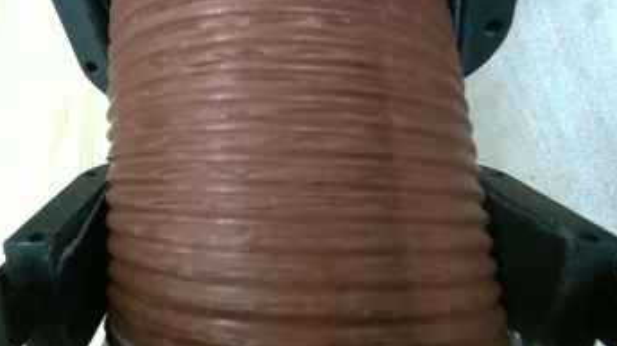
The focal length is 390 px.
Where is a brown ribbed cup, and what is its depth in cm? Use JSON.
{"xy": [298, 160], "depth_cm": 5.2}
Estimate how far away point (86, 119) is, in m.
0.188
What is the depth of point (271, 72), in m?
0.055
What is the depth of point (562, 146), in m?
0.131
